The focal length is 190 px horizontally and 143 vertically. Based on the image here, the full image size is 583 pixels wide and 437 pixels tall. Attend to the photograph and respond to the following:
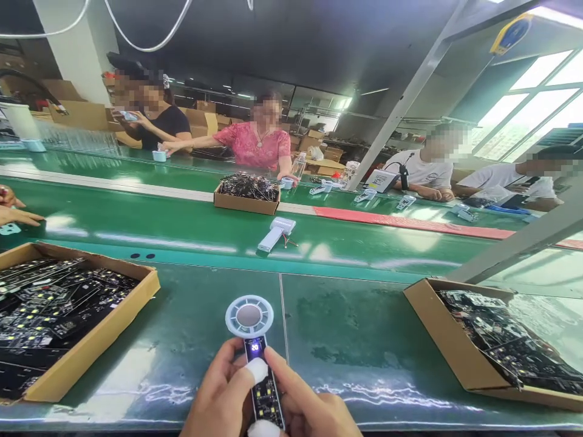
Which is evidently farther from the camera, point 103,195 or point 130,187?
point 130,187

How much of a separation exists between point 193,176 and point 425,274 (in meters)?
1.32

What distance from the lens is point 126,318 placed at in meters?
0.23

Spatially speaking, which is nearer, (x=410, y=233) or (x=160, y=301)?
(x=160, y=301)

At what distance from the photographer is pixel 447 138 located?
1.22 meters

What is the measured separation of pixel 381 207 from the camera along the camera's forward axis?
1.41m

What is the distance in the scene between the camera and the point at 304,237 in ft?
1.84

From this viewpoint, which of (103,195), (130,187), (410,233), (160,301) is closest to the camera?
(160,301)

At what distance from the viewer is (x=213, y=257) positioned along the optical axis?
0.40m

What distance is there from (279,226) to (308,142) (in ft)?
13.72

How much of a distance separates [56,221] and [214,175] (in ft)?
2.88

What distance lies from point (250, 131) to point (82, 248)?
110.5 centimetres

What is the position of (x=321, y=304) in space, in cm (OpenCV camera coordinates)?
(5.3, 21.1, 36.0)

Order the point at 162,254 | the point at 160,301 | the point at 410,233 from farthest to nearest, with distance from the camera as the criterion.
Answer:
the point at 410,233
the point at 162,254
the point at 160,301

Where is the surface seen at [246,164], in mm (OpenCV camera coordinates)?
(-281, -441, 1140)

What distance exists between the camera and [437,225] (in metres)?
0.93

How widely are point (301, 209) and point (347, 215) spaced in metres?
0.18

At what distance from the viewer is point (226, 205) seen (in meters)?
0.59

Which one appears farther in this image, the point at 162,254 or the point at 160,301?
the point at 162,254

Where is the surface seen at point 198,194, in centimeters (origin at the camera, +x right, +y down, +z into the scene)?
(-31.5, -10.7, 61.0)

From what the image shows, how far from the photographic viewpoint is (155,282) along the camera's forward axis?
27.0 centimetres

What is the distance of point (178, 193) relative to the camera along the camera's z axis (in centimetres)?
59.4

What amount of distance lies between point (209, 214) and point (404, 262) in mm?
598
